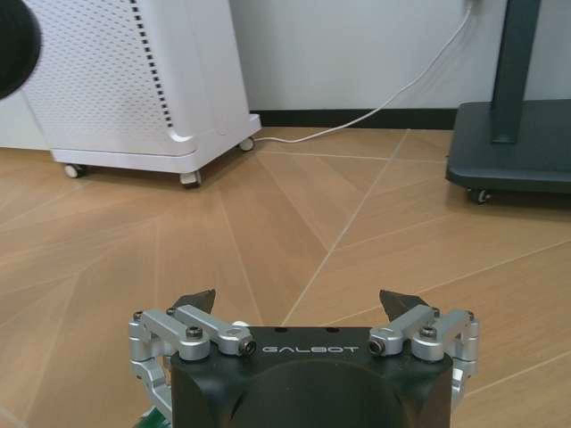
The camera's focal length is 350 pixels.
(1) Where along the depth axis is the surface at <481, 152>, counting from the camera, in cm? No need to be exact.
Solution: 62 centimeters
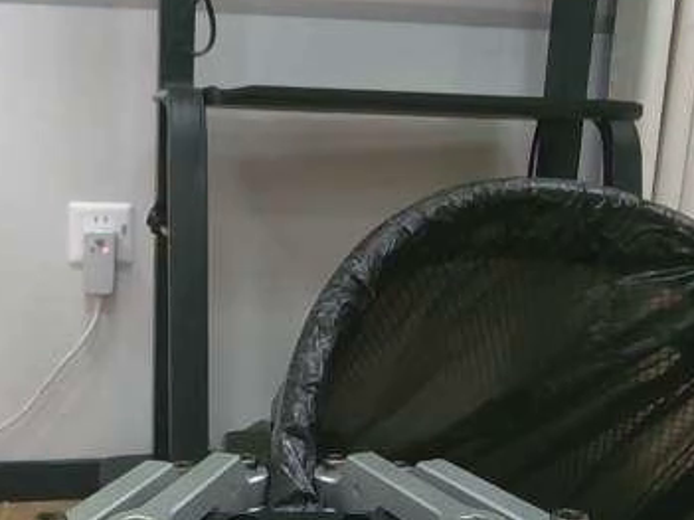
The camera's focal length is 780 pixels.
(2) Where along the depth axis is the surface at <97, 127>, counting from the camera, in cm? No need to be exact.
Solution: 101 centimeters
